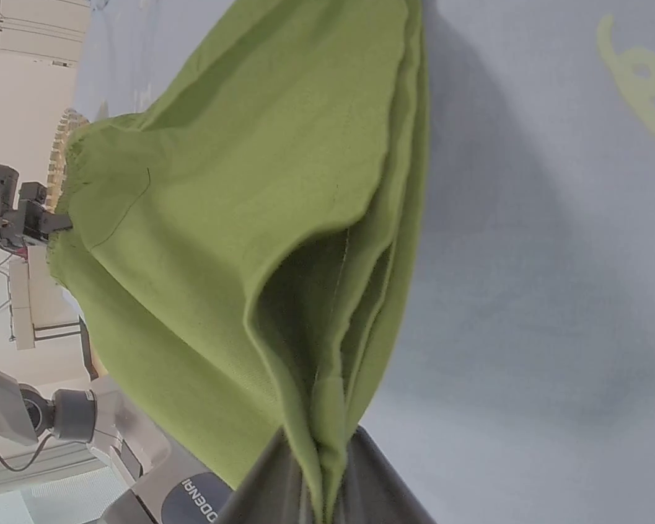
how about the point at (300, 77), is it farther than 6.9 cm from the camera Yes
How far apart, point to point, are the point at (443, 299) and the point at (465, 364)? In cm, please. Roughly 2.8 cm
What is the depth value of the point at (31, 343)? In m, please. Roughly 2.365 m
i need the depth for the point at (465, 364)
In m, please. Roughly 0.118 m
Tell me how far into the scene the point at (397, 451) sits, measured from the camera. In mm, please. Roughly 137 mm
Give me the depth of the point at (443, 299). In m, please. Roughly 0.125 m
